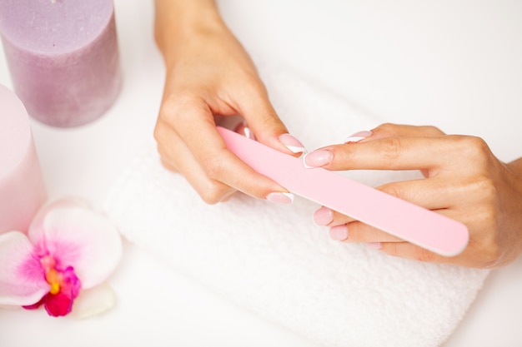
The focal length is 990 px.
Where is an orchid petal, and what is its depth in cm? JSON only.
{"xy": [77, 240], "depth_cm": 49.5}
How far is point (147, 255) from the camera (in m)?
0.511
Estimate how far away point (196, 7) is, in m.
0.529
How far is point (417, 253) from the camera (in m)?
0.476
